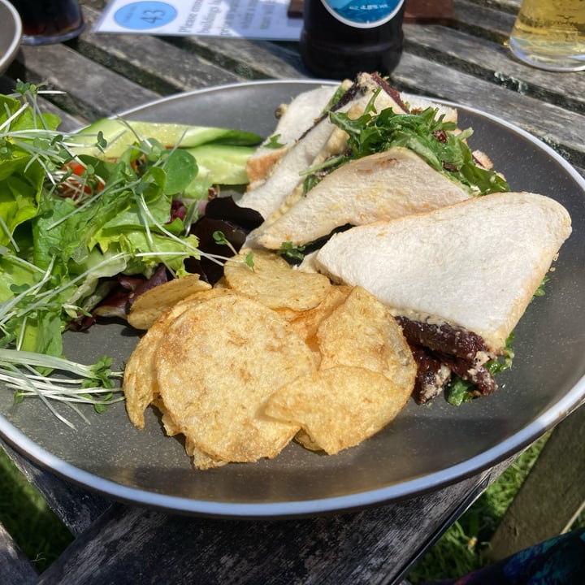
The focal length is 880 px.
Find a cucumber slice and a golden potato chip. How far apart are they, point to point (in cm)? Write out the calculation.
Cucumber slice: pixel (158, 132), depth ≈ 45.9 cm
Golden potato chip: pixel (229, 376), depth ≈ 33.3 cm
Difference across the image ≈ 12.4 cm
Depth difference = 45.9 - 33.3 = 12.6 cm
Distance = sqrt(difference across the image^2 + depth difference^2) = sqrt(12.4^2 + 12.6^2) = 17.7 cm
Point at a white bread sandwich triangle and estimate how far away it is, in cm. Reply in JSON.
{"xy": [456, 270], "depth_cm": 35.6}
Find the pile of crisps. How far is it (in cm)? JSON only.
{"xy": [265, 362], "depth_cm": 33.5}
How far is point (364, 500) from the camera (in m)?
0.291
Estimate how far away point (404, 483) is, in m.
0.296
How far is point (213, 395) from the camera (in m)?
0.329
